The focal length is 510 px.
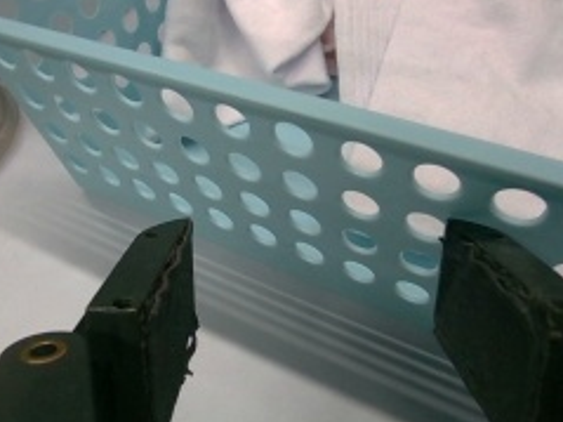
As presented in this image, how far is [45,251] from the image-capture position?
7.17 inches

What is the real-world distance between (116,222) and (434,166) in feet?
0.43

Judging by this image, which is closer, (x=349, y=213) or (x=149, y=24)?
(x=349, y=213)

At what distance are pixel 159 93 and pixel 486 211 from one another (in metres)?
0.07

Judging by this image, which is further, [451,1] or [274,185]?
[451,1]

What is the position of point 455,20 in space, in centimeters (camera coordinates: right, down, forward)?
(6.4, -7.0, 19.2)

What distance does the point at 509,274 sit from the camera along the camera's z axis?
76 millimetres

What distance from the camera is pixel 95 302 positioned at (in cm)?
7.1

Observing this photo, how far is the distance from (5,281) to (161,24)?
12.0cm

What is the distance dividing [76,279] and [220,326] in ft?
0.18

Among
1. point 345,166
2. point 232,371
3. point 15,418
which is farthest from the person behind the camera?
point 232,371

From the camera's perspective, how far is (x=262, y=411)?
0.463ft

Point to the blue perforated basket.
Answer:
[502,194]

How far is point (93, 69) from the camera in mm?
118

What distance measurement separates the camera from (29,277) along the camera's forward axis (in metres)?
0.18

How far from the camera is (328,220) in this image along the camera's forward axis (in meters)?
0.12

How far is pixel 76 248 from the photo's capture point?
0.597ft

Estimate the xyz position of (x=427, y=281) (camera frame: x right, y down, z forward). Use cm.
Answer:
(3.6, 1.7, 12.6)
